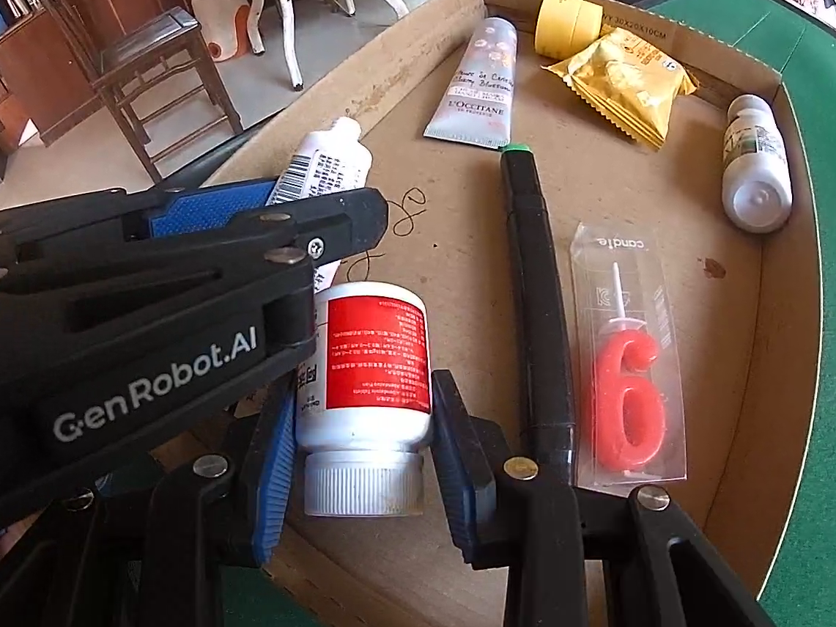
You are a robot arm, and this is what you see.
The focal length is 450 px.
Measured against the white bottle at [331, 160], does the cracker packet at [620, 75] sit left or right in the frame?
right
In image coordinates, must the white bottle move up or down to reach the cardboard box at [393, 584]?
down
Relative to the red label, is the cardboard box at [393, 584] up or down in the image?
down
